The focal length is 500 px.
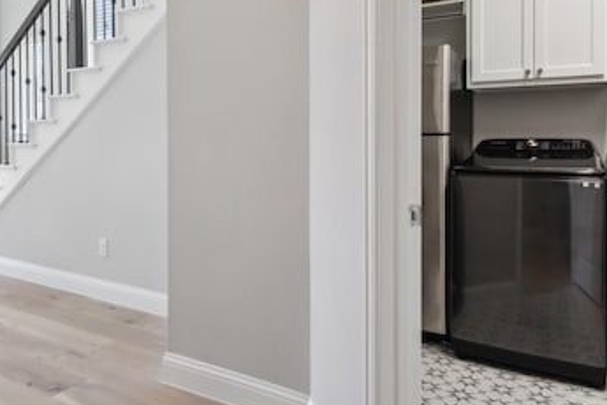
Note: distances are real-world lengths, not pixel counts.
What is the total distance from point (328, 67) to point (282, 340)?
1082 millimetres

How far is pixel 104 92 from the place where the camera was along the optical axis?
326 cm

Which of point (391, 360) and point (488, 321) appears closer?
point (391, 360)

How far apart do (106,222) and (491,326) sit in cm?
243

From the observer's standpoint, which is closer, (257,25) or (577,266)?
(257,25)

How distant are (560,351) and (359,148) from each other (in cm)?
168

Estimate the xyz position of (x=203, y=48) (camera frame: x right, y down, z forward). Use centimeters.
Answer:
(-44, -68, 210)

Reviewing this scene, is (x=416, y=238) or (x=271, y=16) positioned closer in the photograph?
(x=416, y=238)

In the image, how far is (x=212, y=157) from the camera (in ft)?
7.03

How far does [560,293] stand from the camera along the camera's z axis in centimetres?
246

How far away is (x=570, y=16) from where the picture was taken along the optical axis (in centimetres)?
260

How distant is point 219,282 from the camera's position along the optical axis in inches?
86.3

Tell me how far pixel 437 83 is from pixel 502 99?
28.0 inches

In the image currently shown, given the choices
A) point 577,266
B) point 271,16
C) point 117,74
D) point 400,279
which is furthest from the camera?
point 117,74

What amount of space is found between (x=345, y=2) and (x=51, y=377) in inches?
83.3

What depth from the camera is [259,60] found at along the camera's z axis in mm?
1963

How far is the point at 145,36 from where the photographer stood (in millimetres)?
3026

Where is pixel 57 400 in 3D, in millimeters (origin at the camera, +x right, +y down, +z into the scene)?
(-1041, 818, 2183)

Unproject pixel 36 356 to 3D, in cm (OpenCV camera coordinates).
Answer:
(-136, 76, 260)

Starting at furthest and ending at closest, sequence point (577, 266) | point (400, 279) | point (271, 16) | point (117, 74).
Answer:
1. point (117, 74)
2. point (577, 266)
3. point (271, 16)
4. point (400, 279)

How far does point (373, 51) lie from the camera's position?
1335mm

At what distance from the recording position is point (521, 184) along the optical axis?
252 centimetres

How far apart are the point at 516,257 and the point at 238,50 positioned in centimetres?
168
